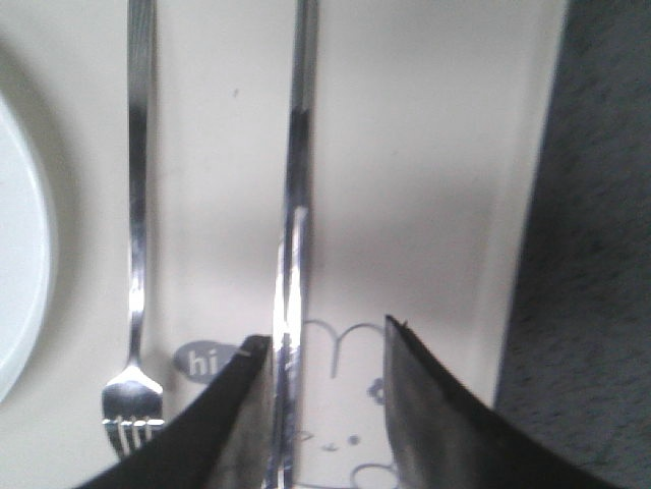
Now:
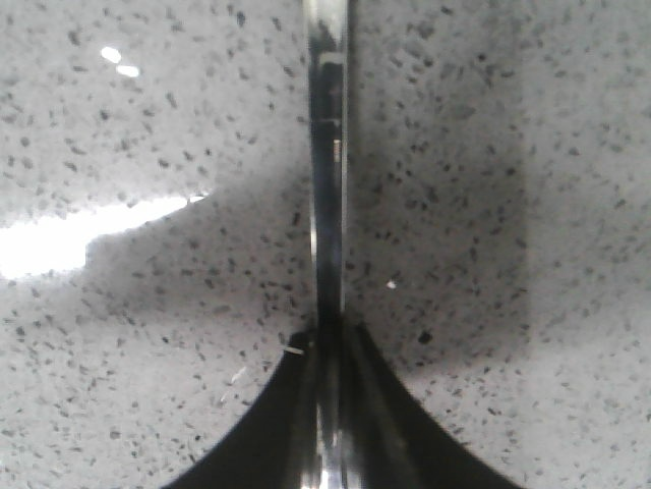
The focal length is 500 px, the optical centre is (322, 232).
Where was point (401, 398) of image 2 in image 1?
on the gripper
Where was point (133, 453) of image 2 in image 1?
out of view
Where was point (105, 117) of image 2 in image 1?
out of view
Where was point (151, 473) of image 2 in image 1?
out of view
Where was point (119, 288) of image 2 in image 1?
out of view
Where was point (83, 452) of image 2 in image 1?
out of view
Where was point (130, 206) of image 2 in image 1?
out of view
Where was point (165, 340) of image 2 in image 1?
out of view
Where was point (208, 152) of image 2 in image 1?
out of view
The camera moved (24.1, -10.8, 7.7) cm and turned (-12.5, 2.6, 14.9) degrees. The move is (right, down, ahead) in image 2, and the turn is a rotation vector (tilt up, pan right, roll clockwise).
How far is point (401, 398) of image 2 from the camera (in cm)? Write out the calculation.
Same point in image 1: it moves with the camera, so can't triangulate
Depth ≈ 8.3 cm
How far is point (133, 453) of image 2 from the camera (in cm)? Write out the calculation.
Same point in image 1: out of view, so can't triangulate
Depth ≈ 13.2 cm
